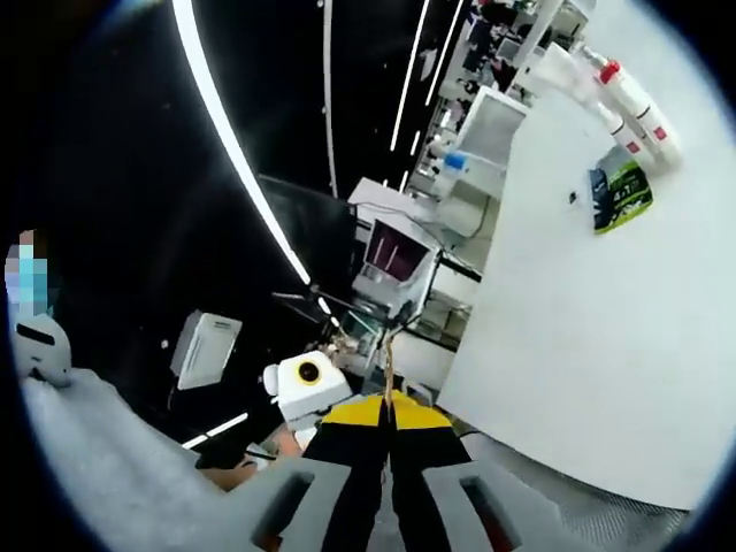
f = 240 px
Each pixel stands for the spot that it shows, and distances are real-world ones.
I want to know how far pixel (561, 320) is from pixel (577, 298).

3.8 cm

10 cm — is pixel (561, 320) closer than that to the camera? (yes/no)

no

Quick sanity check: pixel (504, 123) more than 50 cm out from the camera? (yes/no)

yes

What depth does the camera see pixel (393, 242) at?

87.9 cm

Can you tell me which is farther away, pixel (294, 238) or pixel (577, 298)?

pixel (294, 238)

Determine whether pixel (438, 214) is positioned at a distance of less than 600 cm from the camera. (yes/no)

yes

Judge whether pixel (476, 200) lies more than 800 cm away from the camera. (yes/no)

no

